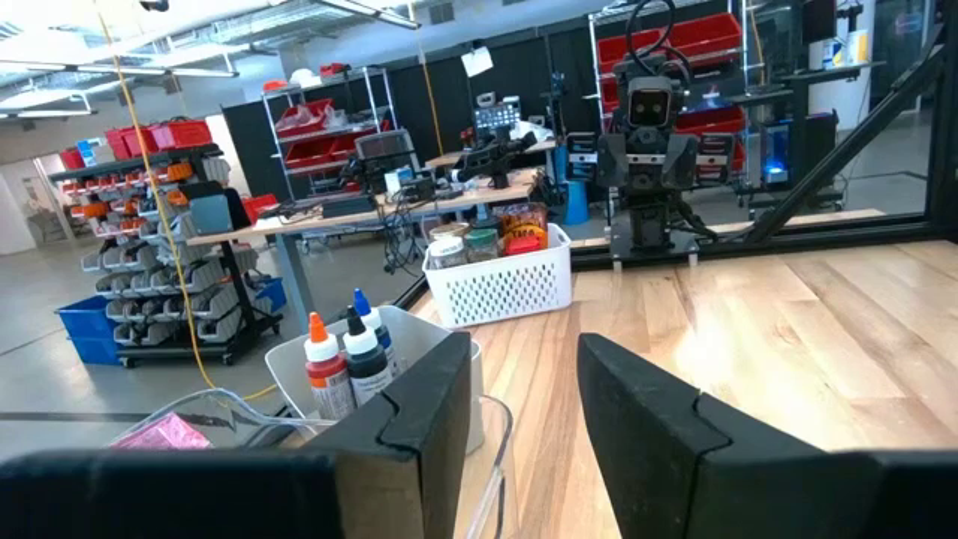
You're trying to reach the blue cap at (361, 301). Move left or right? left
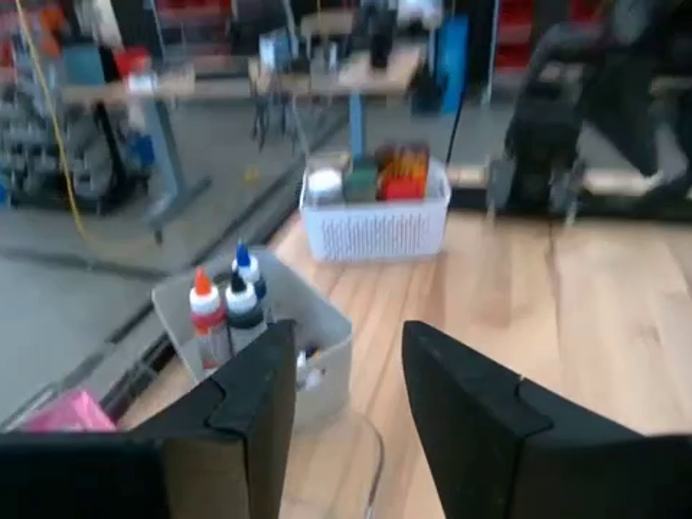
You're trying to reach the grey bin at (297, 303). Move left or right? left
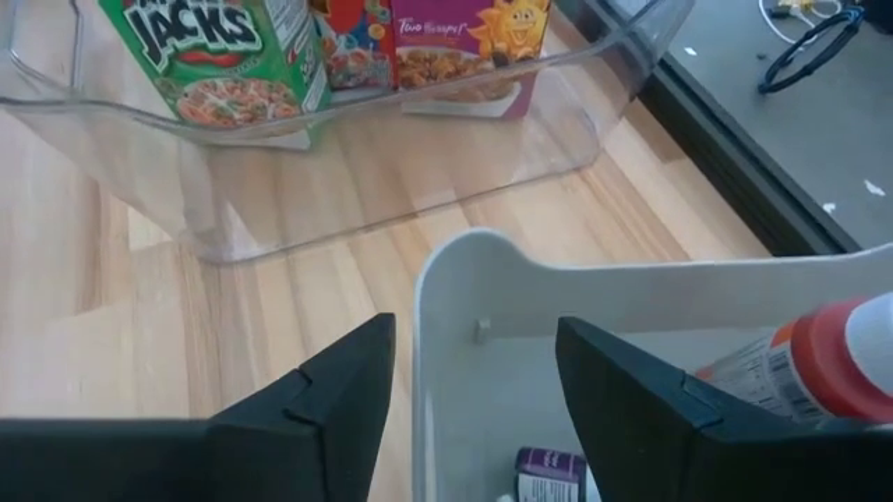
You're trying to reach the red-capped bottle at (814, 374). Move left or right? right
